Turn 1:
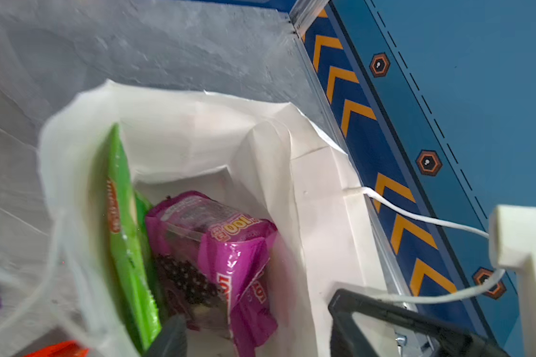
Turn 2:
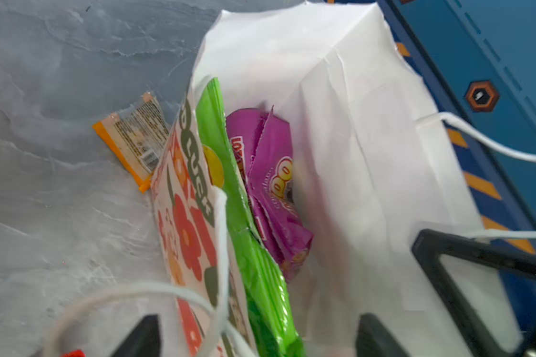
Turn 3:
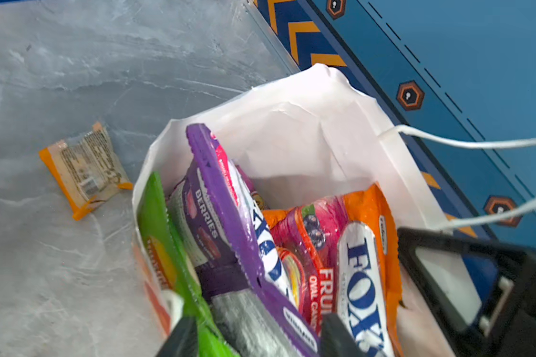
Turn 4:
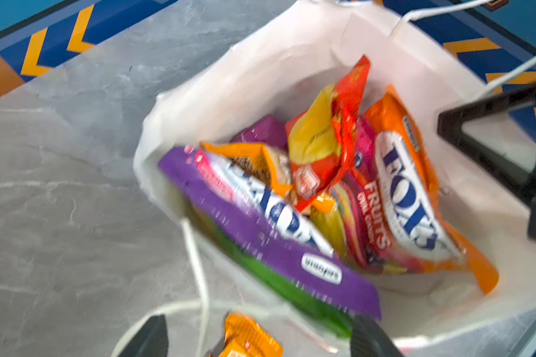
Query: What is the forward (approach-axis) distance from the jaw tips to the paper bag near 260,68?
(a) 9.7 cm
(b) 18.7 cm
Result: b
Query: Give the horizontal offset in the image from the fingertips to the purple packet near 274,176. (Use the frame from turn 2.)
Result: 1.5 cm to the right
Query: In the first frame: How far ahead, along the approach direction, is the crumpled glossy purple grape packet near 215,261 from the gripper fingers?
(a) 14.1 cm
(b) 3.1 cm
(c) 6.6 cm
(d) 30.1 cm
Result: a
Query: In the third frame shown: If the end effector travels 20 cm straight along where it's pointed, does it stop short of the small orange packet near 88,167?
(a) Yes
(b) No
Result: a
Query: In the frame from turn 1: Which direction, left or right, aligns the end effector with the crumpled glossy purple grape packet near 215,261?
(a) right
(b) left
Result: b
